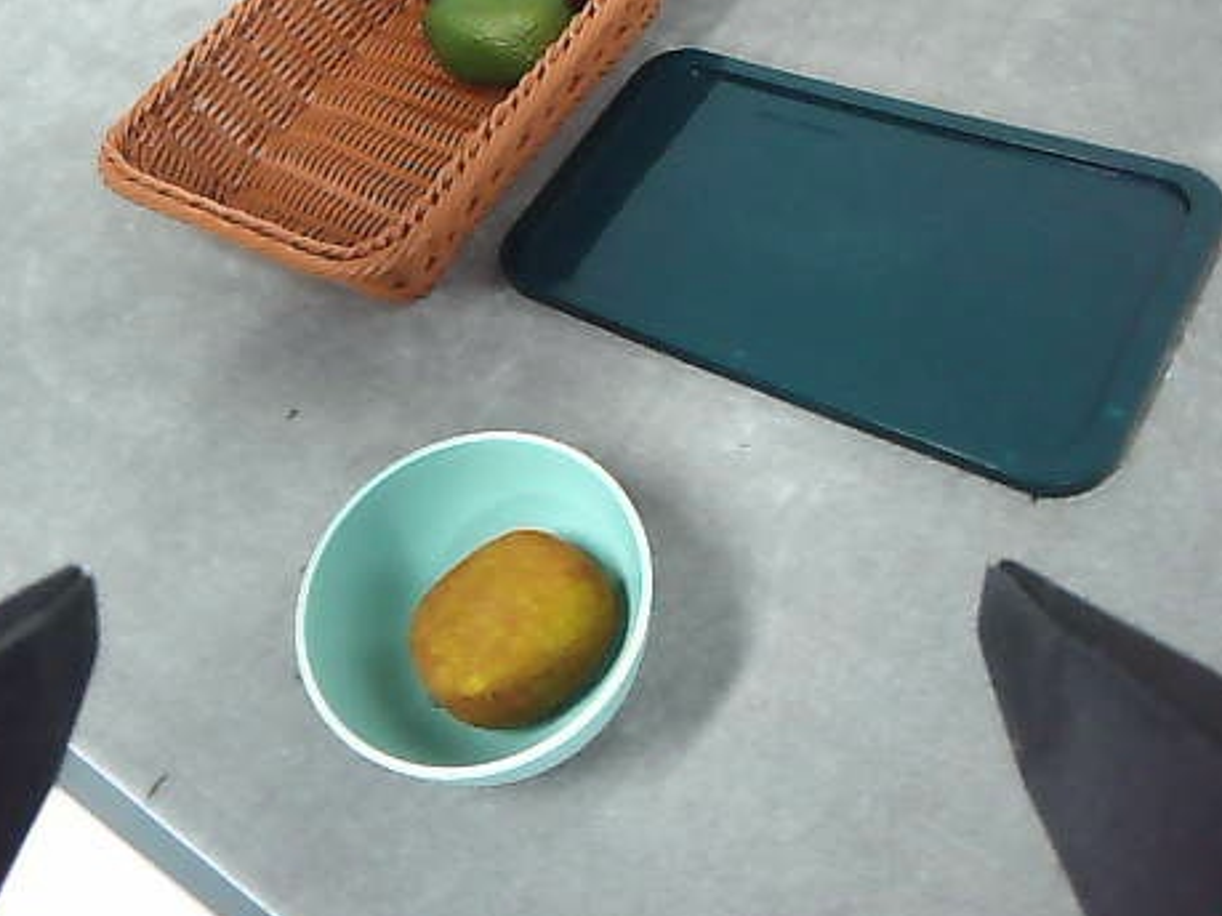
[request] If the image were rotated by four quarter turns, would the dark teal rectangular tray at (x=970, y=288) sit on the right or left?
[reply] Right
[request] Which side edge of the image, right or left, would the dark teal rectangular tray at (x=970, y=288) reach if pushed sideways along the longest route out?
[reply] Left
